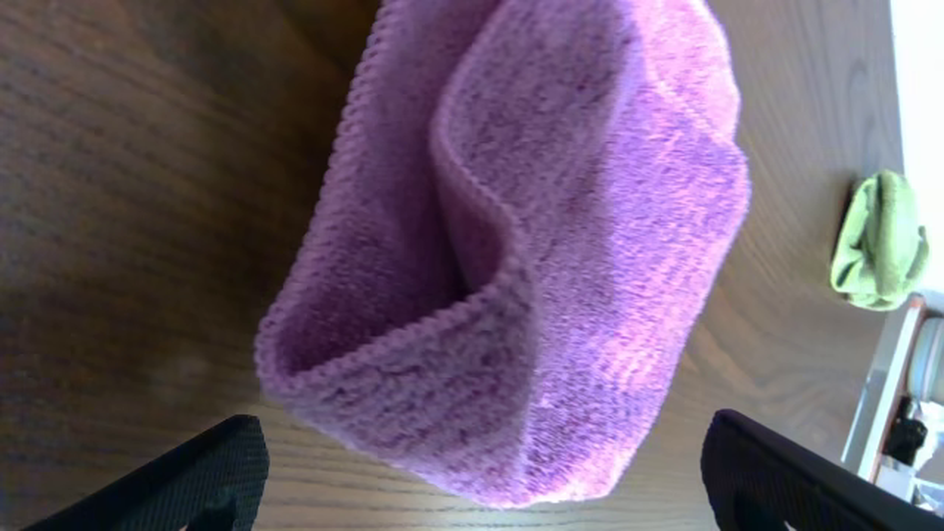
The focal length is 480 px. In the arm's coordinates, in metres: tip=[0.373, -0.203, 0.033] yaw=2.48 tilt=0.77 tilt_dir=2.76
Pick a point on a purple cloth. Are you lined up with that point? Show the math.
Purple cloth: pixel (533, 207)
Where the gripper would land if lowered vertically: (470, 435)
Offset right in the picture ≈ 0.037 m
Offset up in the picture ≈ 0.040 m
Picture right, in the arm's axes = (cos(yaw), sin(yaw)) = (cos(2.48), sin(2.48)) = (-0.789, 0.614)
Picture up, in the arm's axes = (-sin(yaw), cos(yaw)) = (-0.614, -0.789)
Move = offset right · picture right + offset up · picture up = 0.037 · (-0.789, 0.614) + 0.040 · (-0.614, -0.789) = (-0.054, -0.009) m
New position = tip + move = (0.373, -0.203) + (-0.054, -0.009) = (0.319, -0.212) m
Distance to move = √((-0.054)² + (-0.009)²) = 0.055 m
Lined up (within 0.02 m)? 0.055 ≥ 0.02, so no
